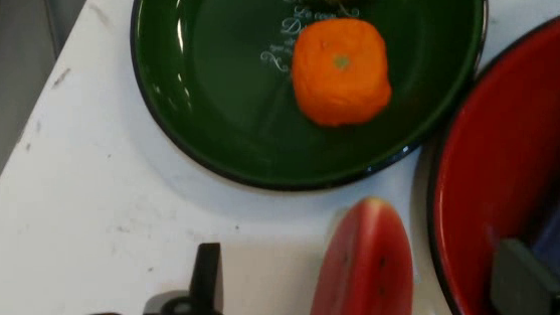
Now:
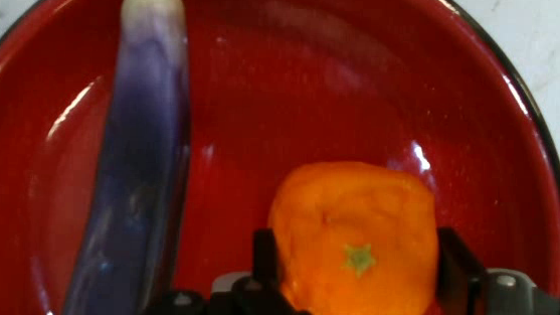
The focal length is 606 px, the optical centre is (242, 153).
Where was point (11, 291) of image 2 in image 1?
[468, 205]
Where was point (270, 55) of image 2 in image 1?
out of view
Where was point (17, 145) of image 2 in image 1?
[509, 102]
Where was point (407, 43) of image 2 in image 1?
out of view
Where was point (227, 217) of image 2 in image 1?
out of view
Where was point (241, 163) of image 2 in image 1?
out of view
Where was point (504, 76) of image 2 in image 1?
out of view
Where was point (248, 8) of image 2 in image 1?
out of view
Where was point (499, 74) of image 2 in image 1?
out of view
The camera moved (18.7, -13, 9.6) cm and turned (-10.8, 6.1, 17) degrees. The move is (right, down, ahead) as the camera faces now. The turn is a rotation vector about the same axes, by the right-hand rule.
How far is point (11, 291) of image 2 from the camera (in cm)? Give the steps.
In image 1: (468, 205)
Lens distortion: small
With the camera's turn undone = (468, 205) rotated by (10.8, -6.1, -17) degrees = (388, 34)
Parallax in x = 388 − 11 = 377 px
Pixels from centre = 388 − 242 = 146 px
Depth = (focal length × move right − pixels from centre × move ahead) / parallax = (606 × 18.7 − 146 × 9.6) / 377 = (11332.2 − 1401.6) / 377 = 9930.6 / 377 = 26.3 cm
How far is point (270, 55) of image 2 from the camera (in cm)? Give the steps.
In image 1: out of view, so can't triangulate
Depth by eye ≈ 25.7 cm
